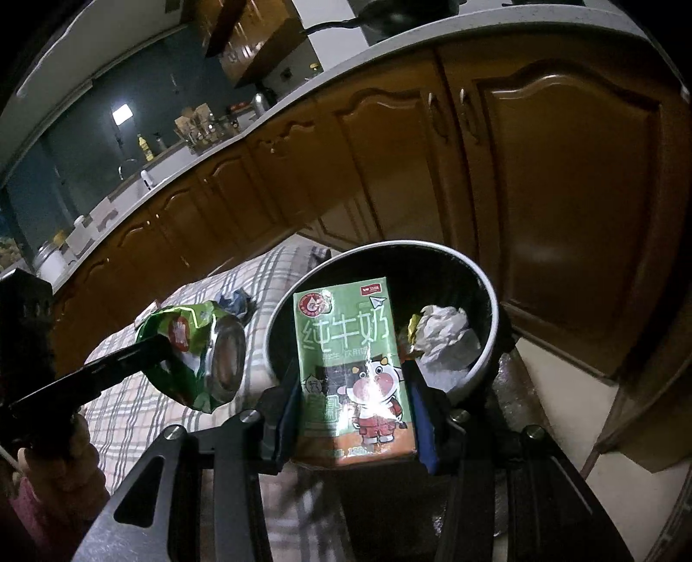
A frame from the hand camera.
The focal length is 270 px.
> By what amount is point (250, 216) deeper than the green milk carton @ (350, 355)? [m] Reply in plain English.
The range offset of point (250, 216) beyond the green milk carton @ (350, 355) is 1.338 meters.
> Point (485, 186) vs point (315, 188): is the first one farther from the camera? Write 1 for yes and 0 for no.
0
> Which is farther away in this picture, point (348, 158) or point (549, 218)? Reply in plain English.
Between point (348, 158) and point (549, 218), the object deeper in the scene is point (348, 158).
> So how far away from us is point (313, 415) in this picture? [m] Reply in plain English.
Point (313, 415) has a depth from the camera of 0.100 meters.
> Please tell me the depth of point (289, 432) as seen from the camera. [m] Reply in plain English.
Point (289, 432) is at a depth of 0.084 meters.
